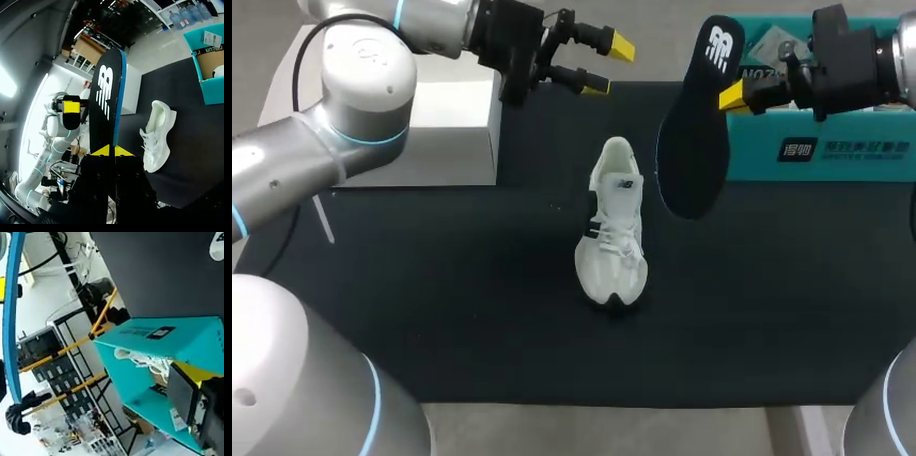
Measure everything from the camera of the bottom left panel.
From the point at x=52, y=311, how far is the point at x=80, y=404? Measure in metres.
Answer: Around 1.387m.
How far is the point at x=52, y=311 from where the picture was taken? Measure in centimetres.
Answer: Around 316.4cm.
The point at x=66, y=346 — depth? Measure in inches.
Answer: Around 108.4in.
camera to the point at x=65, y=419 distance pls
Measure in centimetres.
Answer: Around 340.1cm.
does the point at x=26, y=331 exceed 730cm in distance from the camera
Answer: No.
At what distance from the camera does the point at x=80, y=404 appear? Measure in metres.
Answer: Around 2.960m.
